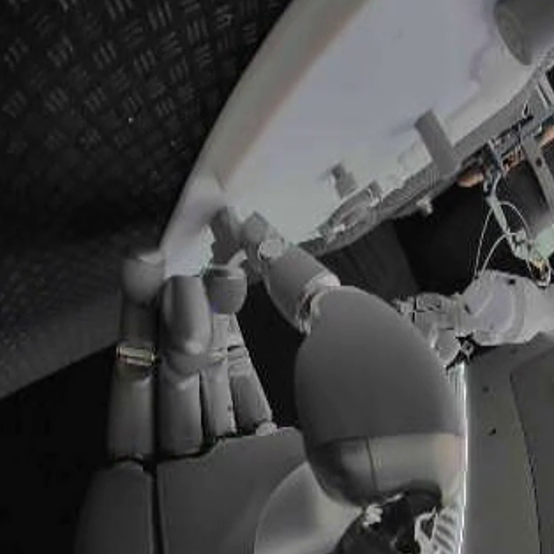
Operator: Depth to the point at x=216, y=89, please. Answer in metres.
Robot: ~0.076 metres
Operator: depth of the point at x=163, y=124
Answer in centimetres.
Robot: ~7.5 centimetres
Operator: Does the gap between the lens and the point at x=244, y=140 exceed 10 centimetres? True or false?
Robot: False
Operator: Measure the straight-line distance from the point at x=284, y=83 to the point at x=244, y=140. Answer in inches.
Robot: ~0.9 inches
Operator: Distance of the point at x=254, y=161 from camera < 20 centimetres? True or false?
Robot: True
